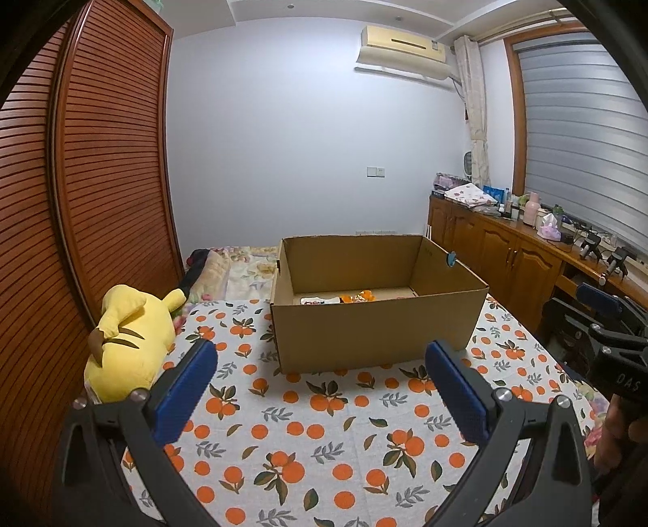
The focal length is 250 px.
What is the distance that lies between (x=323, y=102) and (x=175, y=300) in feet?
6.305

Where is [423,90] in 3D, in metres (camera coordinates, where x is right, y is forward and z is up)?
(0.961, 1.784, 1.709)

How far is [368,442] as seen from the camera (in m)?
0.233

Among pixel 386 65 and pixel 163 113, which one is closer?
pixel 163 113

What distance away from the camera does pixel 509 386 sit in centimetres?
27.1

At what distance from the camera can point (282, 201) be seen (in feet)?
6.937

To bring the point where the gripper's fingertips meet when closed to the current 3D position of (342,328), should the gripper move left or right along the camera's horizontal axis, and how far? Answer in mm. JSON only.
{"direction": "right", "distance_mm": 24}

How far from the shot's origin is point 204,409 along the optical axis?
0.264 meters

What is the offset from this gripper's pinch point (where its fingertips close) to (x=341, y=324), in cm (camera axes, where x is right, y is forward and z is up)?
(2.3, 16.5, -3.2)

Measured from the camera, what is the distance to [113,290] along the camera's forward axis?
0.507 meters

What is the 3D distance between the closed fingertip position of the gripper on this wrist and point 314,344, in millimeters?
189

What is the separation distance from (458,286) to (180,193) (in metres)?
2.291

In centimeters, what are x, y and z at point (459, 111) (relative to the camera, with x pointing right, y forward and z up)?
(140.2, 188.6, 161.0)

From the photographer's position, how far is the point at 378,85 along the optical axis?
5.738ft

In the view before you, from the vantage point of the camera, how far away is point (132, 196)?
75.9 centimetres

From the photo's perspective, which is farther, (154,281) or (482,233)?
(482,233)

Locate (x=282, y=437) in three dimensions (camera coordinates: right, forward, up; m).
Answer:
(-0.046, 0.239, -0.195)

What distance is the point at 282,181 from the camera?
6.691 feet

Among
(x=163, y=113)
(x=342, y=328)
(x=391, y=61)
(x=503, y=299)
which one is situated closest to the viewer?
(x=342, y=328)

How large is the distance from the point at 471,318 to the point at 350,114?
2.078 m

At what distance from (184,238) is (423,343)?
2.344m

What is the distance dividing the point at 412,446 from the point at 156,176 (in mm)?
1325

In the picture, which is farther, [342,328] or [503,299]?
[503,299]

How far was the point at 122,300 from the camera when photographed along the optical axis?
0.490 m

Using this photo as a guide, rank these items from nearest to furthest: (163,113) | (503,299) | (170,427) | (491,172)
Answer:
(170,427), (163,113), (503,299), (491,172)

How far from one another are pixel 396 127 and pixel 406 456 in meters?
2.363

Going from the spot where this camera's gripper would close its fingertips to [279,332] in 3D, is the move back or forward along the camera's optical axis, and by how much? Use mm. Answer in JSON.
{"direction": "forward", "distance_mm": 164}
